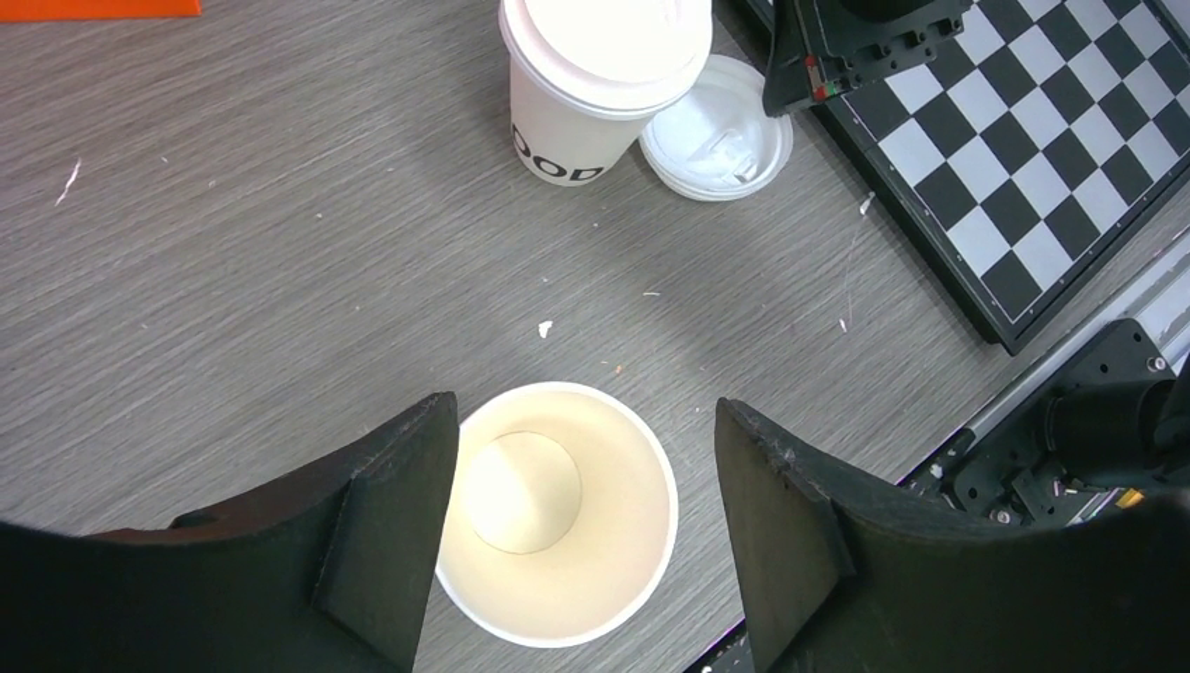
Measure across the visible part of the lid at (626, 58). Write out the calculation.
Real span ≈ 7.8 cm
Edge pixels: (517, 58), (705, 58)
Span in pixels = 705 - 517 = 188 px
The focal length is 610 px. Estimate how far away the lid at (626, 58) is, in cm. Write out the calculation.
Depth = focal length * real span / span in pixels = 610 * 7.8 / 188 = 25.3 cm
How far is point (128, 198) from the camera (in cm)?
29.5
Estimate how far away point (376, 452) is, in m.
0.106
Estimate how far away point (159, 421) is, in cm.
28.1
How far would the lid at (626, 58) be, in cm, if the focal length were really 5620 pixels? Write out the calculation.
Depth = focal length * real span / span in pixels = 5620 * 7.8 / 188 = 233.2 cm
